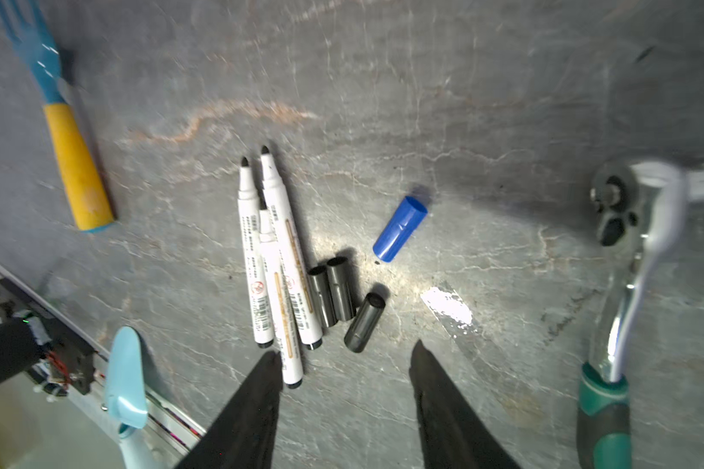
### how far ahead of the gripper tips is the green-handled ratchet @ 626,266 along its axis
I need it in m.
0.027

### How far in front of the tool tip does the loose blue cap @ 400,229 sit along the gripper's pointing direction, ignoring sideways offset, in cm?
6.4

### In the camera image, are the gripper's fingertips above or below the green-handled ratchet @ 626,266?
below

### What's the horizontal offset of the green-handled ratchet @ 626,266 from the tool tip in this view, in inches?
right: 4.3

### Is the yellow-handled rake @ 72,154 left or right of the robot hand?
left

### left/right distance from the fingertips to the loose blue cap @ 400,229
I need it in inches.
right: 1.1

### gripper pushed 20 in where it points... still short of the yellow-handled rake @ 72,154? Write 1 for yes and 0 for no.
0

